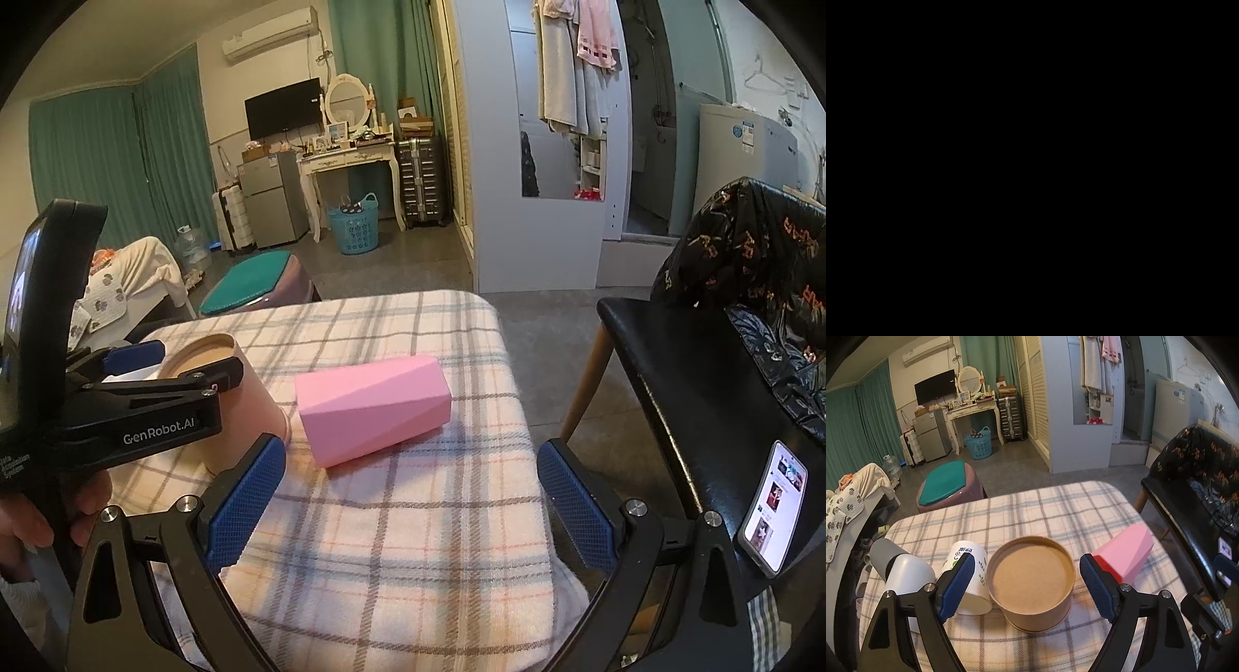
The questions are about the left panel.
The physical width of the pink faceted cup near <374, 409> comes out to 0.06 m.
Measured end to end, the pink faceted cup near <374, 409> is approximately 0.10 m.
